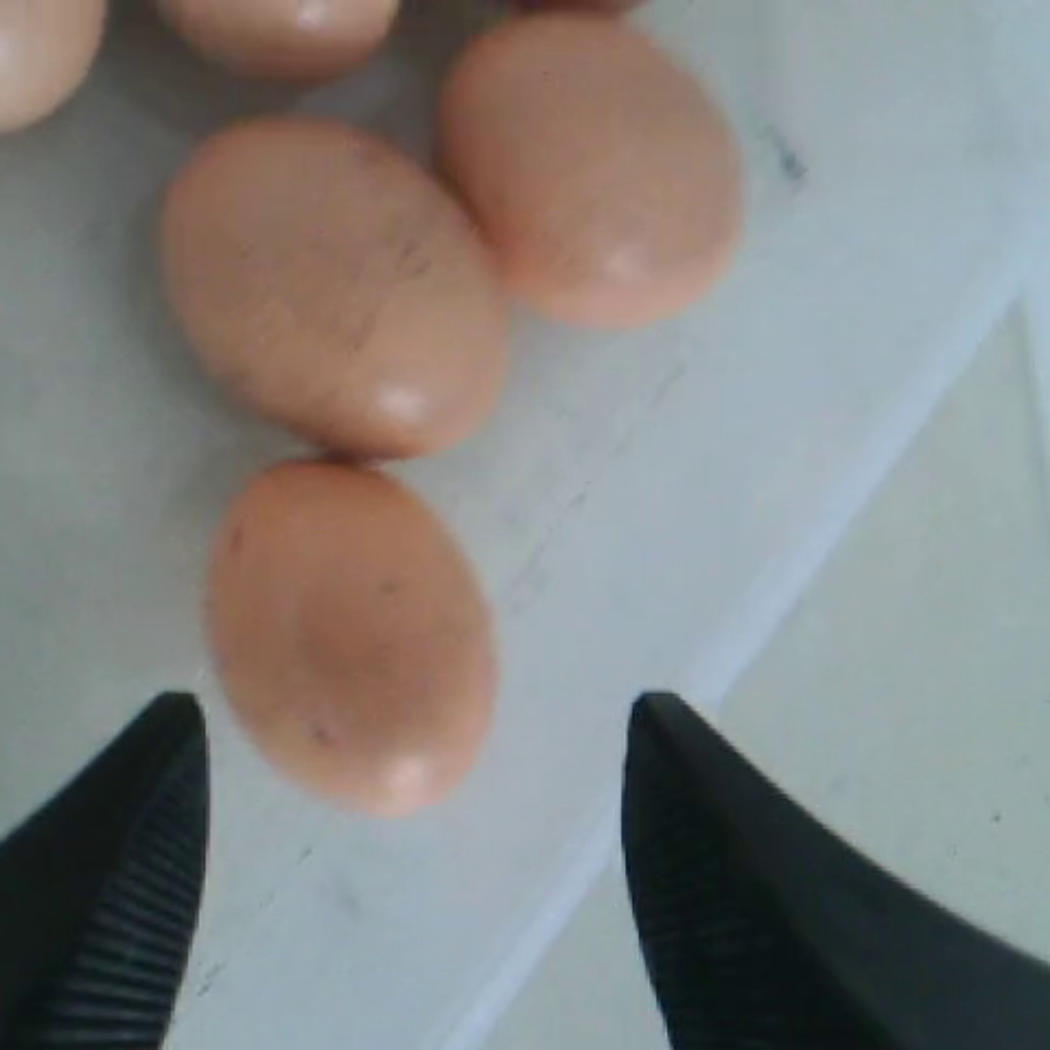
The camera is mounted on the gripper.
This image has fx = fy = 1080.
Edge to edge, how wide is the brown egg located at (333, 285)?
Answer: 0.056 metres.
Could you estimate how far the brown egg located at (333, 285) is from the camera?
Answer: 0.152 metres.
